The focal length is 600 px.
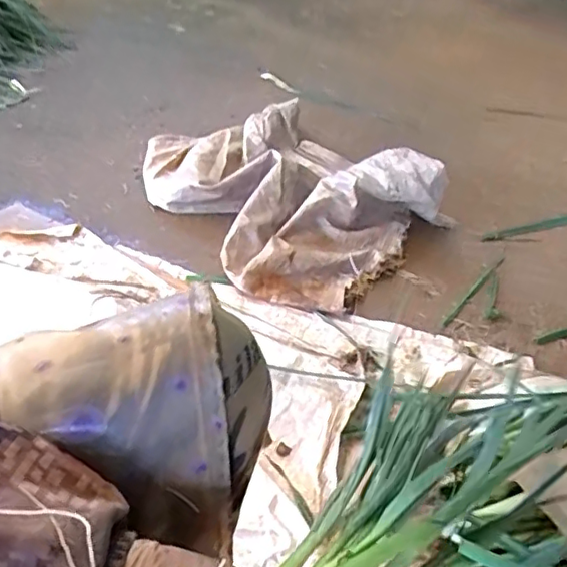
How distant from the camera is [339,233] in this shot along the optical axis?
1.088 metres

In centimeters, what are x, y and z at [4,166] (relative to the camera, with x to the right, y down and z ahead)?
(-59.5, -24.9, 128.0)

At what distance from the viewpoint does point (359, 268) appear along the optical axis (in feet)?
3.380

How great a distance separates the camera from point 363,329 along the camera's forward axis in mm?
967

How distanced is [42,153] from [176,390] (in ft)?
3.747

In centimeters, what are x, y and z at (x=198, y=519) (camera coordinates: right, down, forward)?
(-5.0, 14.0, 35.7)

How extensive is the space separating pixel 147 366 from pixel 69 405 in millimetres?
46

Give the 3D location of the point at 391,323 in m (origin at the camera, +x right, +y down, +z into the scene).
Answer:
(0.171, 0.063, 0.954)

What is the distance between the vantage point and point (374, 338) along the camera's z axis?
948 mm

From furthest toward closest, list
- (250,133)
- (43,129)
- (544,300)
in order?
(43,129), (250,133), (544,300)

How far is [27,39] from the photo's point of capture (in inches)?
65.11

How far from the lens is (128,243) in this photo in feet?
3.686

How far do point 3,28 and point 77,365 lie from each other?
5.299 ft

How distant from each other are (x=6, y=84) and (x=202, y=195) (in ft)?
2.516

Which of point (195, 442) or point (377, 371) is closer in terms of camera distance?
point (195, 442)

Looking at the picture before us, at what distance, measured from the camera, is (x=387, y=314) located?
39.10 inches

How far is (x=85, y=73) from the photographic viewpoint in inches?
66.79

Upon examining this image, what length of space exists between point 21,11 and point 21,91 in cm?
32.2

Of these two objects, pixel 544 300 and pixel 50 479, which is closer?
pixel 50 479

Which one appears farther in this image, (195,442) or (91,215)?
(91,215)

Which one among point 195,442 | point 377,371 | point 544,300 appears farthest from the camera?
point 544,300

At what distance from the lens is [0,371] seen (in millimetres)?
344

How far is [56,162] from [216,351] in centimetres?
111.7
